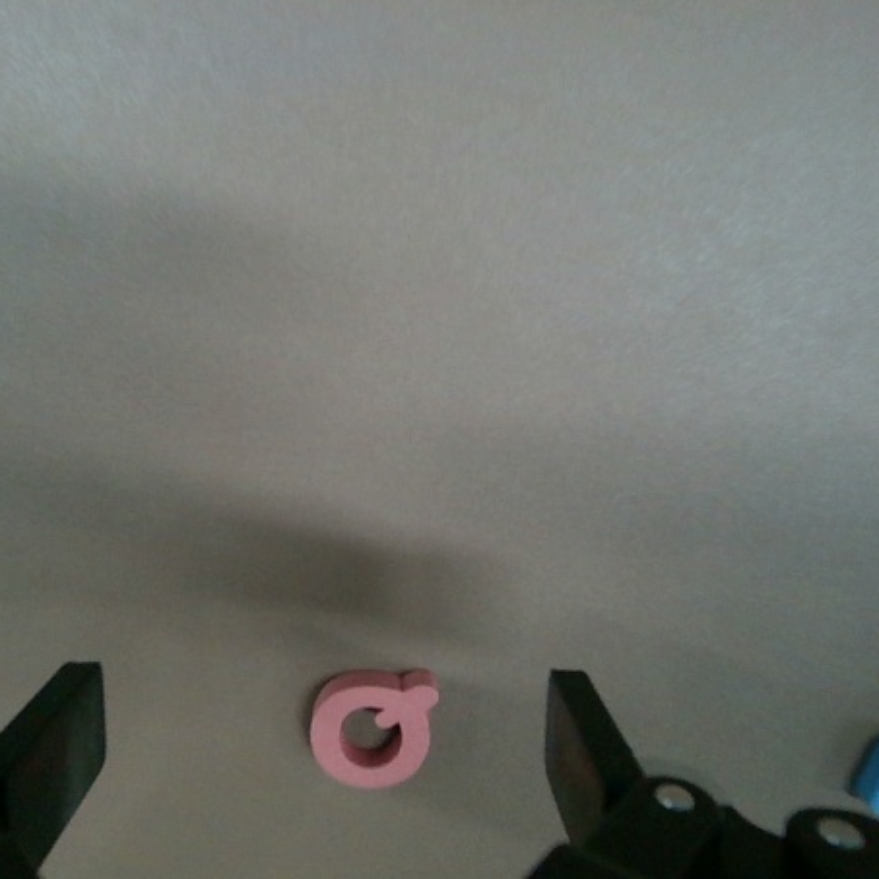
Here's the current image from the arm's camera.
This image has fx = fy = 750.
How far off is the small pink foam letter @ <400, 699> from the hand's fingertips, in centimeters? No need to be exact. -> 4
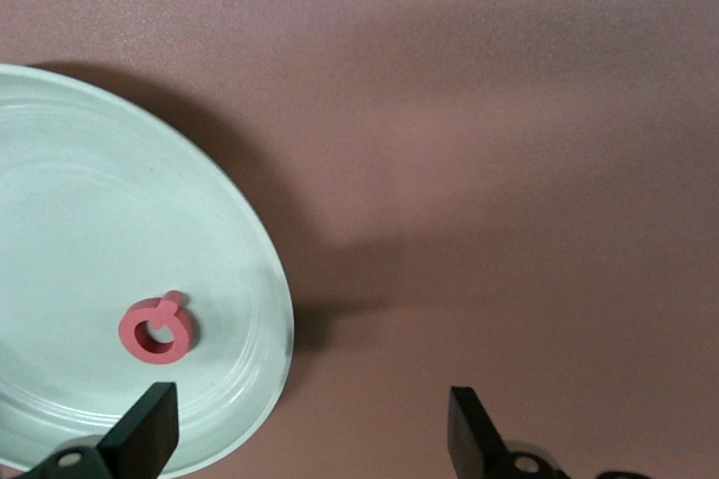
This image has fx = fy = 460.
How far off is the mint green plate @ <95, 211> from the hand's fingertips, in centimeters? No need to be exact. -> 12
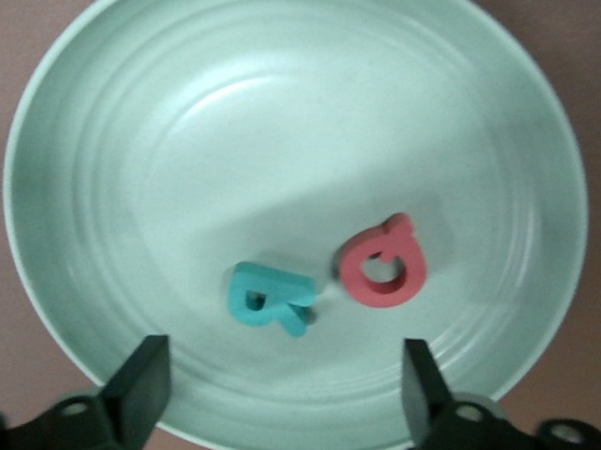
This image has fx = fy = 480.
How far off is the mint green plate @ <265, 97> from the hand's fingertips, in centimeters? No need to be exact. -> 10
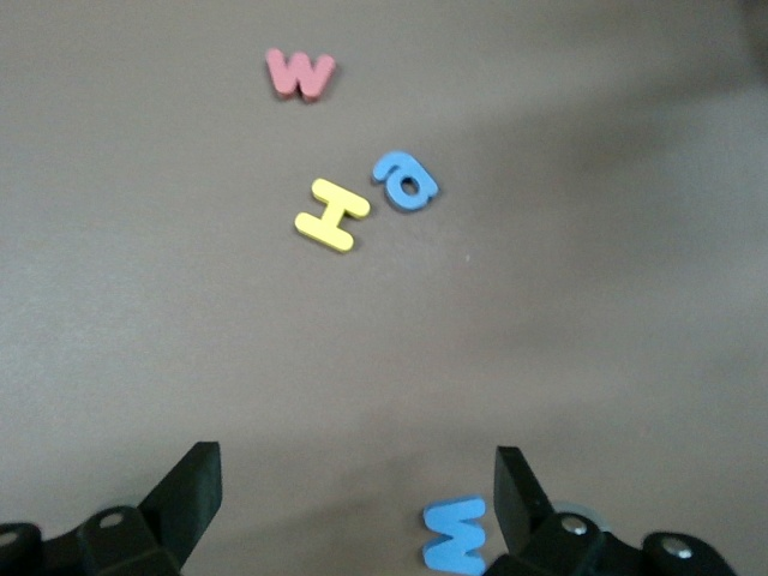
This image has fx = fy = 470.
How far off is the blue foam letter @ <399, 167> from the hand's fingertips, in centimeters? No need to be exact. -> 16
